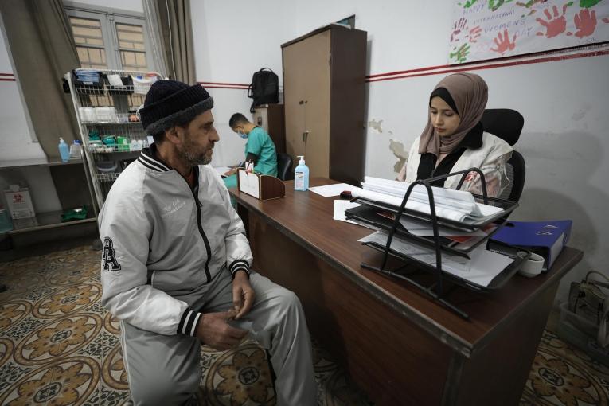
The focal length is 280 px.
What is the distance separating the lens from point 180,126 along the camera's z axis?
1110 millimetres

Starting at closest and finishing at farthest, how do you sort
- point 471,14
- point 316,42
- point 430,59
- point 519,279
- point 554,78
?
point 519,279 < point 554,78 < point 471,14 < point 430,59 < point 316,42

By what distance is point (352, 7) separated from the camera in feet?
10.1

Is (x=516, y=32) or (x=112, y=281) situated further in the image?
(x=516, y=32)

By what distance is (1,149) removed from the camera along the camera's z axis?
2736 mm

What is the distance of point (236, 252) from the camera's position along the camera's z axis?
51.2 inches

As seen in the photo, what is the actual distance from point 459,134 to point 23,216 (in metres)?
3.85

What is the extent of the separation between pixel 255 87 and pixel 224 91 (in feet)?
1.39

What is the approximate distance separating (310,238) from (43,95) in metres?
3.32

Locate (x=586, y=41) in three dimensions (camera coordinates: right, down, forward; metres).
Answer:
(1.62, -0.93, 1.59)

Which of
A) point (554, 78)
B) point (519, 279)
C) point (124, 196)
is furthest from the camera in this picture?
point (554, 78)

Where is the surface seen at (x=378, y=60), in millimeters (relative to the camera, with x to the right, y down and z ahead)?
(781, -1507, 2912)

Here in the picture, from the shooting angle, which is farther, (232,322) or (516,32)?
(516,32)

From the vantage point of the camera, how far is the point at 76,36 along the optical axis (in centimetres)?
294

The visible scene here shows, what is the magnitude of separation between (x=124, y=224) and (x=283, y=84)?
310 cm

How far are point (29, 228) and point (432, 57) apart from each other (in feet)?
12.9

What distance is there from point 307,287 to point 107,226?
0.92m

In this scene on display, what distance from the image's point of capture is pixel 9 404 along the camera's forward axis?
1288mm

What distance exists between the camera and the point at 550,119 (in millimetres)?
1800

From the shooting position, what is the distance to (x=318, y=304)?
1.38m

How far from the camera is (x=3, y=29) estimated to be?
2.54 metres

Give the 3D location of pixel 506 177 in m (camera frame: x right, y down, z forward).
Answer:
(0.98, -0.13, 1.34)

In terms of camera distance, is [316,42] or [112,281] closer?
[112,281]
